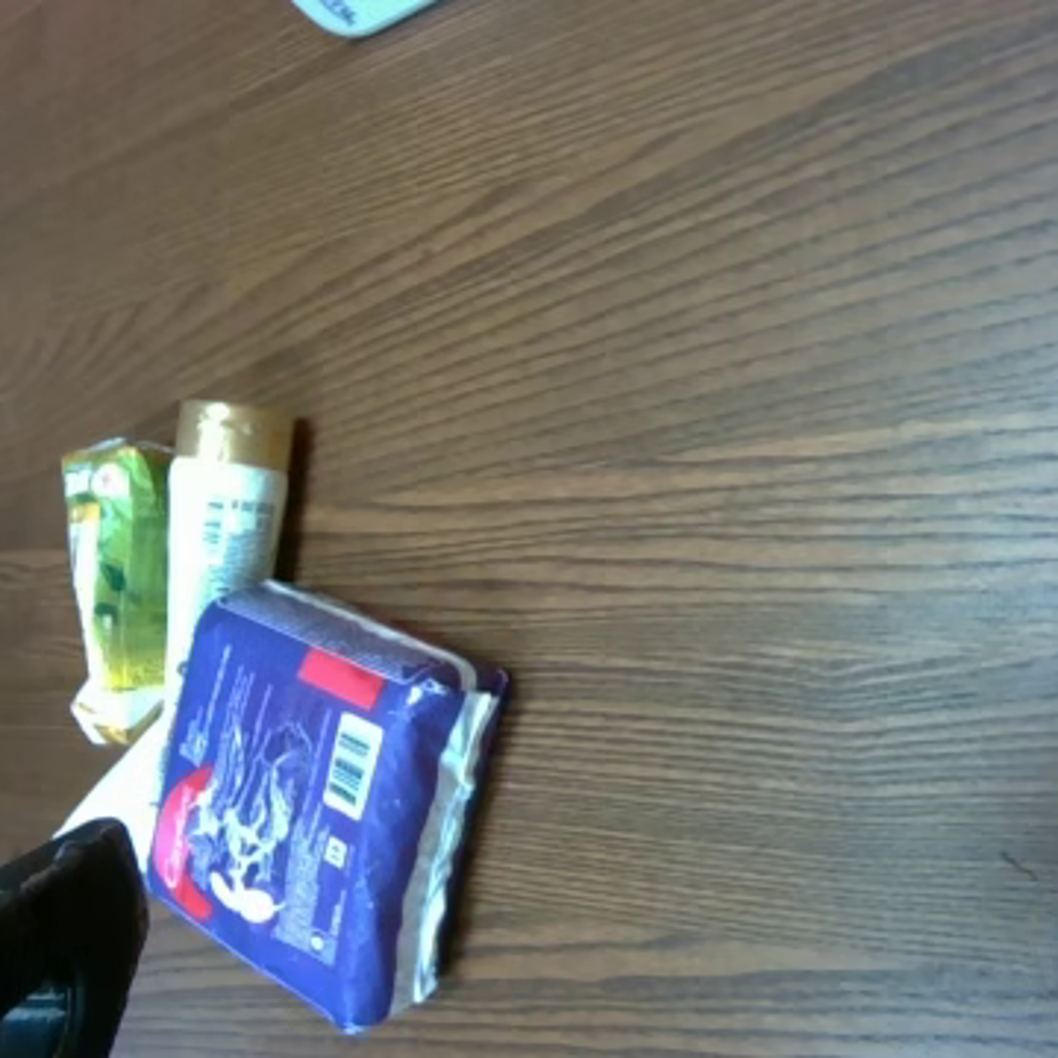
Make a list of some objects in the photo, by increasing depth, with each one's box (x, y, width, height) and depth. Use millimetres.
- purple plastic package: [147, 585, 358, 447], 331 mm
- white tube: [159, 403, 132, 329], 392 mm
- green yellow packet: [62, 438, 111, 306], 423 mm

